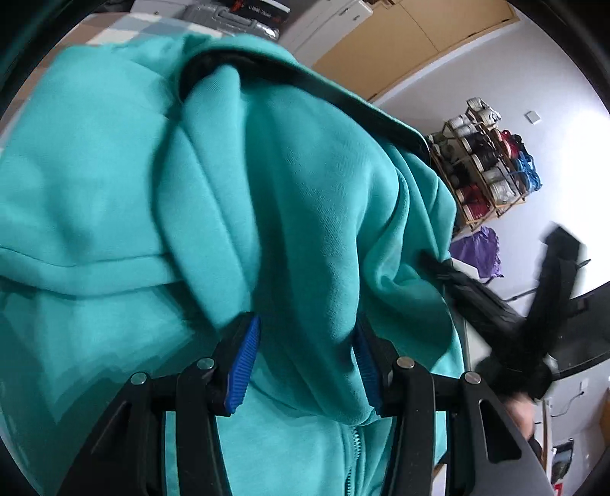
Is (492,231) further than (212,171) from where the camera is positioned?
Yes

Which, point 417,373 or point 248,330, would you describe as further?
point 248,330

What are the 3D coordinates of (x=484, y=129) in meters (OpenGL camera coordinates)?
(1.058, 0.783, -0.919)

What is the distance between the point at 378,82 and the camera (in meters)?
1.566

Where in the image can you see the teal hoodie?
(297, 214)

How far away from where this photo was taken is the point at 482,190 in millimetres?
1021

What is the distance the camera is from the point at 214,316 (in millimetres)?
99

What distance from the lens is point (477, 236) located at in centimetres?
105.4

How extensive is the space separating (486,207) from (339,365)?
1408 mm

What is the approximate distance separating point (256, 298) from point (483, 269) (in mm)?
1324

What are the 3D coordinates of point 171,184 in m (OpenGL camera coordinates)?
(-0.056, 0.032, -0.083)

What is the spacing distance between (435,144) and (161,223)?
156.5 cm

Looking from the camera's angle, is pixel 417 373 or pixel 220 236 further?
pixel 220 236

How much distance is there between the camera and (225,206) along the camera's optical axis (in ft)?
0.306

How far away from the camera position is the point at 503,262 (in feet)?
3.579

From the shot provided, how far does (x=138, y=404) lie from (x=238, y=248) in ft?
0.249

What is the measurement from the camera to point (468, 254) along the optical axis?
1086 millimetres

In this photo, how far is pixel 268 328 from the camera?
113 millimetres
